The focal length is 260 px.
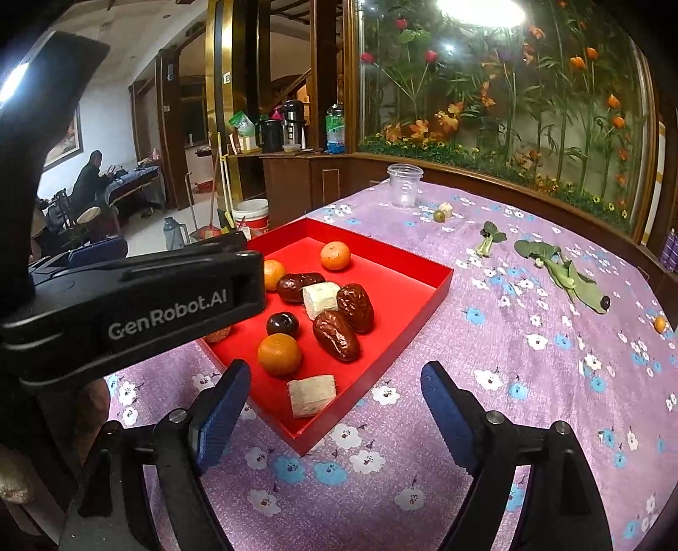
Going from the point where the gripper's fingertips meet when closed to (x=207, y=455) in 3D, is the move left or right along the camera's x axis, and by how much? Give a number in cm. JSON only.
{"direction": "left", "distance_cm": 4.0}

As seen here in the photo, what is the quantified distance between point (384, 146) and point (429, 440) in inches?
60.36

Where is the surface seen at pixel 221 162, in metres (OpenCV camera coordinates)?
(-0.935, -1.068, 1.800)

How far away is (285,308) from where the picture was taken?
267mm

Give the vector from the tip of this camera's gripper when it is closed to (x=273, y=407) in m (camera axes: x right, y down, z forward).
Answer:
(-0.046, 0.048, 0.046)

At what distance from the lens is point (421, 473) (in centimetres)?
13.3

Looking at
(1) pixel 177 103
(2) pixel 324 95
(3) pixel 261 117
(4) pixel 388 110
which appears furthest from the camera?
(1) pixel 177 103

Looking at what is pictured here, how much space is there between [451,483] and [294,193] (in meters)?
1.701

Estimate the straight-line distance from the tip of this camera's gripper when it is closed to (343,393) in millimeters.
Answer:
34

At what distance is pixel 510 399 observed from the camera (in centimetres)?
16.8

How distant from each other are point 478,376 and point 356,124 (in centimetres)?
156.4

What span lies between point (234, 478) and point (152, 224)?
11.871ft

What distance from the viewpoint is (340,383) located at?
19.4 cm

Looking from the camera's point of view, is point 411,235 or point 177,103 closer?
point 411,235

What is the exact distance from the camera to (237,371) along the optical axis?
0.096 meters

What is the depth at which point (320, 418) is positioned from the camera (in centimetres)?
14.0

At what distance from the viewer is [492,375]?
19.2 cm

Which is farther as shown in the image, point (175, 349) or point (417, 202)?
point (417, 202)

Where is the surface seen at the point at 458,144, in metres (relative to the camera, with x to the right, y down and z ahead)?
(0.660, -0.795, 1.118)

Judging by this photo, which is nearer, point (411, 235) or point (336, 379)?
point (336, 379)

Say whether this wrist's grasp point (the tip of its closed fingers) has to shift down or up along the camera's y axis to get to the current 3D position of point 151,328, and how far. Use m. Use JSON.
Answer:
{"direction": "up", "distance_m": 0.028}

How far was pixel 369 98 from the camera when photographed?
122.6 centimetres

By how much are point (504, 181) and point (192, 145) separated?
4768 millimetres

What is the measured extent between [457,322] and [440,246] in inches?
6.83

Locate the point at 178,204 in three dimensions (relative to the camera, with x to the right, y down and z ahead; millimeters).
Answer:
(-2219, -1238, 3045)

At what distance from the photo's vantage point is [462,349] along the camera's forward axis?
0.218 metres

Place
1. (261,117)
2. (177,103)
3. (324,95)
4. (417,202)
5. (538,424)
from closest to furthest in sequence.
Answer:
(538,424) → (417,202) → (324,95) → (261,117) → (177,103)
